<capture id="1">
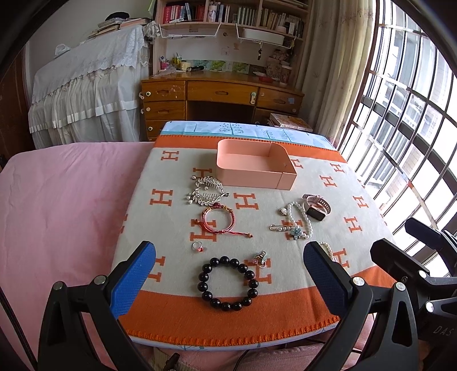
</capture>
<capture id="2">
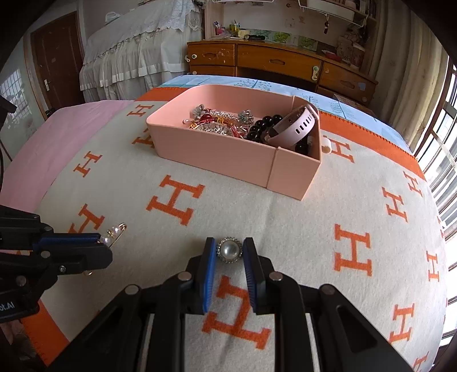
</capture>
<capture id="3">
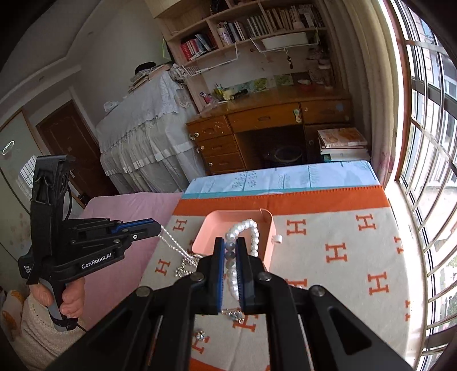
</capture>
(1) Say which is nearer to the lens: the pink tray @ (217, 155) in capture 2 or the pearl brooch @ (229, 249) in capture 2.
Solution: The pearl brooch.
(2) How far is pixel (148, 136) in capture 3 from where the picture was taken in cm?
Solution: About 134.8 cm.
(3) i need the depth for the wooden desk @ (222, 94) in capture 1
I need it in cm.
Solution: About 108.4 cm.
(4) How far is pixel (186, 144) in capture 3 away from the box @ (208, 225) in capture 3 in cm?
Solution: About 111.9 cm.
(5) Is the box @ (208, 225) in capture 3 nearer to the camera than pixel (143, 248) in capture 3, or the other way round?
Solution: The box @ (208, 225) in capture 3.
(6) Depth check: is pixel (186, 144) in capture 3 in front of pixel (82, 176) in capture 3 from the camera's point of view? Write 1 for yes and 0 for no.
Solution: 1
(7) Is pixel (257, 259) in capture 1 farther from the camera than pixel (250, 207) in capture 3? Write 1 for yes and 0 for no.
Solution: 0
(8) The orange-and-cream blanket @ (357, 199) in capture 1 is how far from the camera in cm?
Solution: About 40.4 cm.
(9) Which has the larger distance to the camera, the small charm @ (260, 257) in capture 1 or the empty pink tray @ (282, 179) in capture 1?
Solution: The empty pink tray.
